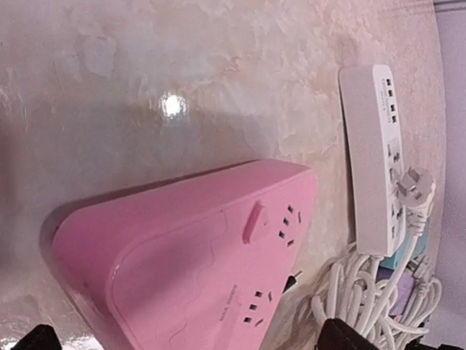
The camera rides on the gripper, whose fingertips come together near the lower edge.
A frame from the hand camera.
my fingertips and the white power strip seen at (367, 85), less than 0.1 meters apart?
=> No
